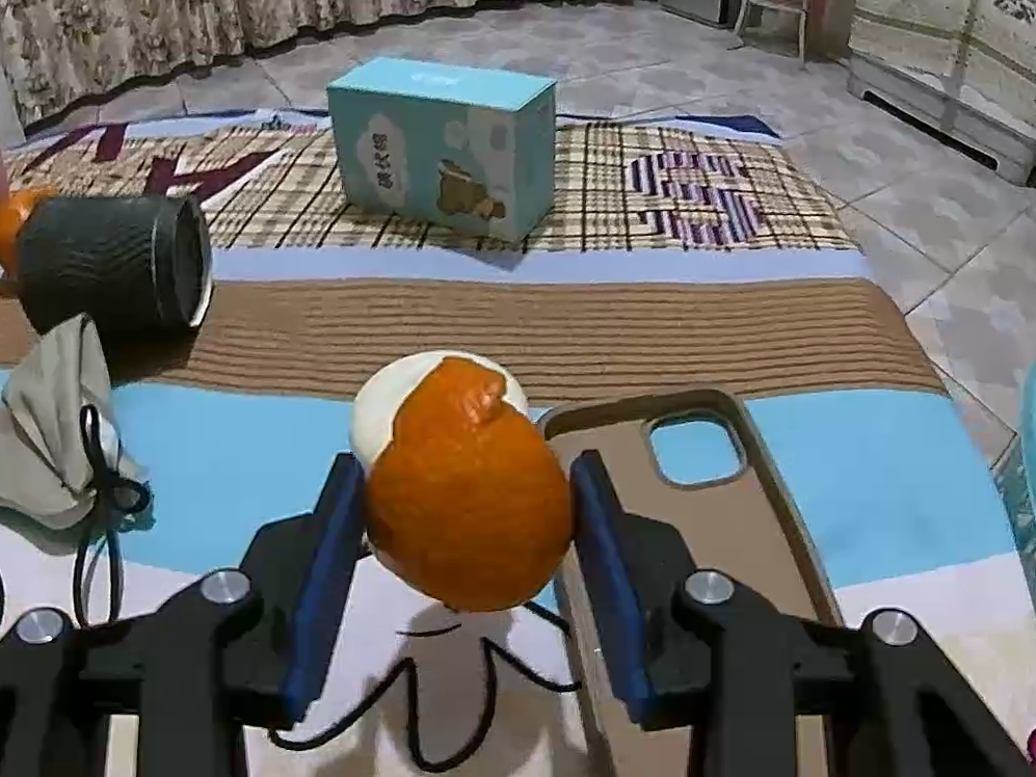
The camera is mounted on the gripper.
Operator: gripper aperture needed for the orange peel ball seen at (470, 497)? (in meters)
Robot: My estimate is 0.035 m.
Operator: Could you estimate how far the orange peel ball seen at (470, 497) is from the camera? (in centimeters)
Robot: 9.7 cm from the camera.
